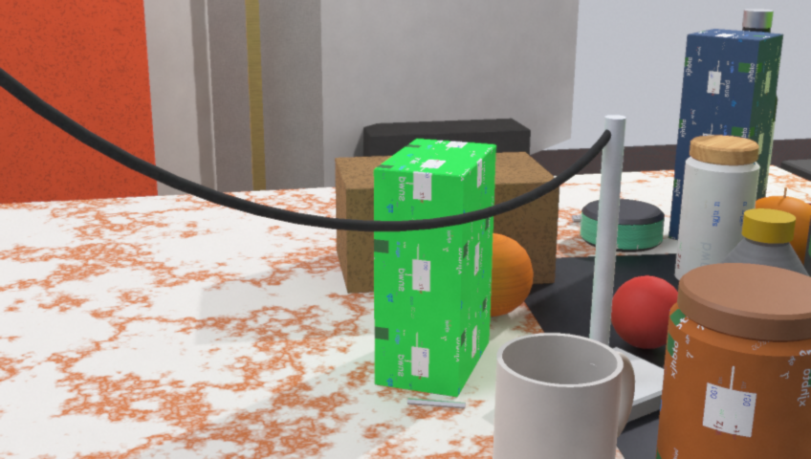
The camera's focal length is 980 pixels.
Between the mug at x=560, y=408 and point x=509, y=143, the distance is 360.8cm.
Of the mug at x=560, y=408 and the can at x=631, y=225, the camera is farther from the can.
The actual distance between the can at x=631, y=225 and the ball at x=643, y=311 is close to 25.3cm.
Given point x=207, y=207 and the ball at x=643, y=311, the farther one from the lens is point x=207, y=207.
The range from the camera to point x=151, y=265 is 94.9cm.
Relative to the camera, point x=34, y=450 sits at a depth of 62.1cm.
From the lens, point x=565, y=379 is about 58.1cm away.
